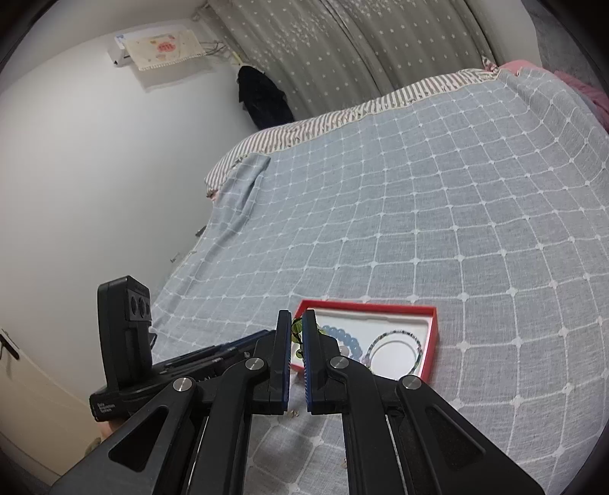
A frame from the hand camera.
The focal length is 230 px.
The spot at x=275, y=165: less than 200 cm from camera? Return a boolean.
true
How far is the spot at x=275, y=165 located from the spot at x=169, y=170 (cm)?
Roughly 119.0 cm.
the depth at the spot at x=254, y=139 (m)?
Depth: 1.042 m.
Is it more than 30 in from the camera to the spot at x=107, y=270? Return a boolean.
true
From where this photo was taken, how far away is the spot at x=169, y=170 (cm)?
The spot at x=169, y=170 sits about 158.7 cm away.
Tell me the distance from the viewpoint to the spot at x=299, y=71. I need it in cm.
Roughly 195.2 cm.
